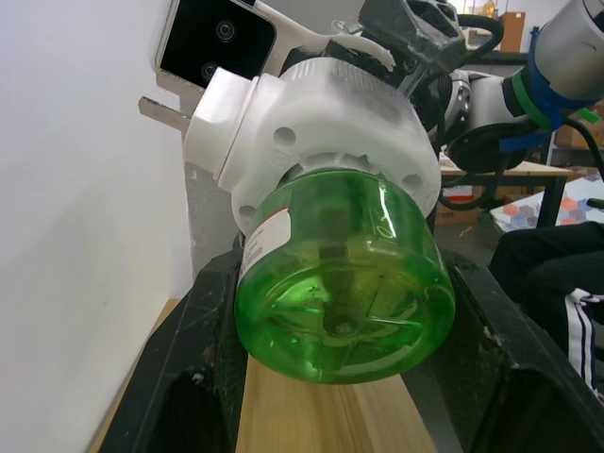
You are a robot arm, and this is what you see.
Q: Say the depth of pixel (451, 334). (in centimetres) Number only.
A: 7.4
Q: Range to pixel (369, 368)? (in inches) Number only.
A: 3.1
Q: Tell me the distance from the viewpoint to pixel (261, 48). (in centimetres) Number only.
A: 14.9
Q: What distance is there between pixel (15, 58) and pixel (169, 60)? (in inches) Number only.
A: 6.1
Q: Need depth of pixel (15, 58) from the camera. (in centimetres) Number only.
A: 22.8
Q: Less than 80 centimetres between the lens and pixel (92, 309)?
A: yes
